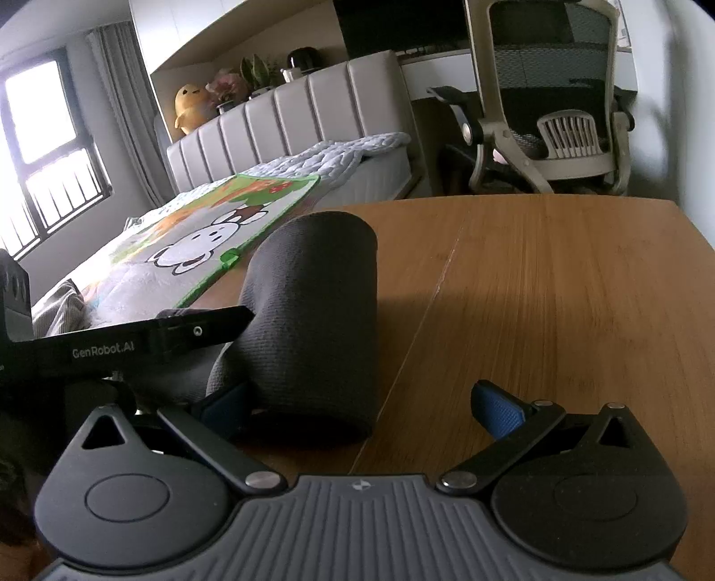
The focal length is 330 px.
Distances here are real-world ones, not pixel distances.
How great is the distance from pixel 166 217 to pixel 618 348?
3.997ft

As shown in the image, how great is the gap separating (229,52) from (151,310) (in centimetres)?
217.8

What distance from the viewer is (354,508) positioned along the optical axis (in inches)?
1.92

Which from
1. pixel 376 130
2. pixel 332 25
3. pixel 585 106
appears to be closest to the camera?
pixel 585 106

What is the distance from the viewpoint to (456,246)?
28.8 cm

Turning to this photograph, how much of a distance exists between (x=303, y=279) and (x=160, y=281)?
38.1 cm

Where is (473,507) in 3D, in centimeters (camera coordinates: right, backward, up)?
(1.9, -4.8, -3.5)

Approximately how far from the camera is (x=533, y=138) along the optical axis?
2.195 feet

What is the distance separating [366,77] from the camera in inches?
41.28

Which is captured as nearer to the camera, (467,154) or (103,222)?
(467,154)

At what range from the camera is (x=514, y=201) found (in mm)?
334

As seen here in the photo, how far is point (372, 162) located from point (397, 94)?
0.47 metres

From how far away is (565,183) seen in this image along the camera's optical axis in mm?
684

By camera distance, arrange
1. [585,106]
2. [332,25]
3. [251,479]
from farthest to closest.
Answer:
[332,25]
[585,106]
[251,479]

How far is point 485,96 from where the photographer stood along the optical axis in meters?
0.63

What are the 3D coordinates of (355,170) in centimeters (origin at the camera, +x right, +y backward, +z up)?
(-1.4, -75.8, 32.3)

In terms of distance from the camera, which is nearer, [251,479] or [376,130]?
[251,479]

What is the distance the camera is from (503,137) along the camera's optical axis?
64.9 cm

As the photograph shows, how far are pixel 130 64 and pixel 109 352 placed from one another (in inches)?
122.63

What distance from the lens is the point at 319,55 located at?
148.3cm

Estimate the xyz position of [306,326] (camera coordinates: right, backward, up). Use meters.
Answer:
(-0.024, -0.147, -0.010)

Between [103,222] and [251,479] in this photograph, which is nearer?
[251,479]

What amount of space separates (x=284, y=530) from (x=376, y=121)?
132.3 cm
